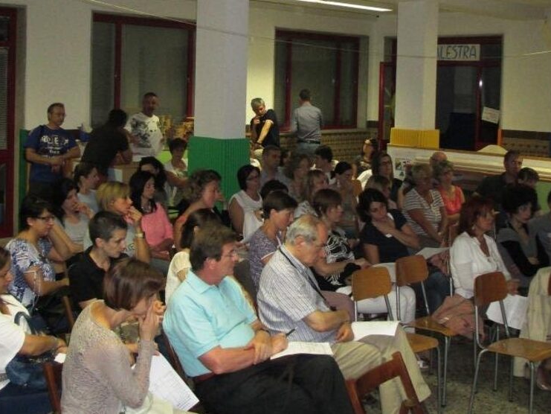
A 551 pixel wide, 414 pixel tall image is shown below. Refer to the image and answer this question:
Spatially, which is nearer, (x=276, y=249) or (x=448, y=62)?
(x=276, y=249)

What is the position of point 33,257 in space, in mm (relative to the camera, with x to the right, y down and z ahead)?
(-1316, 273, 4921)

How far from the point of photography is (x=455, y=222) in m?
7.84

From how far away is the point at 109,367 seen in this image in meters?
3.23

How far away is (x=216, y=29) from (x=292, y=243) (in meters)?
4.53

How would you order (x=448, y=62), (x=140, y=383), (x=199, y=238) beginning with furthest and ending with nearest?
(x=448, y=62)
(x=199, y=238)
(x=140, y=383)

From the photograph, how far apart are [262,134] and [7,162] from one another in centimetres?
339

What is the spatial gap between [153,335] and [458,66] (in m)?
12.0

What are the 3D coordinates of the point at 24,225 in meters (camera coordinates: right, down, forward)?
(-1.41, 0.10, 5.07)

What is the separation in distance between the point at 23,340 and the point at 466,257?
300 cm

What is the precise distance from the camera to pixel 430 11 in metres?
11.6

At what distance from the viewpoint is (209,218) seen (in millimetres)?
5115

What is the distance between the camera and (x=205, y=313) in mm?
3859

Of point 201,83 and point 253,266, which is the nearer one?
point 253,266

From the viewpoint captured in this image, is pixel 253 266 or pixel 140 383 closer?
pixel 140 383

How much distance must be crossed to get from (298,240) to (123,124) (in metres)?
5.08

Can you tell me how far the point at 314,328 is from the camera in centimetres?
432

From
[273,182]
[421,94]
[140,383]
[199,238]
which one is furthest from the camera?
[421,94]

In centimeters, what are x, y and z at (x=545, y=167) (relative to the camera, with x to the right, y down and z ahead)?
(334, -49, 1116)

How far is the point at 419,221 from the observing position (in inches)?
290

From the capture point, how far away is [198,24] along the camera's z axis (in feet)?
28.3

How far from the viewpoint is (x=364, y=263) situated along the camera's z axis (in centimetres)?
592

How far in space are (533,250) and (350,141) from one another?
29.6ft
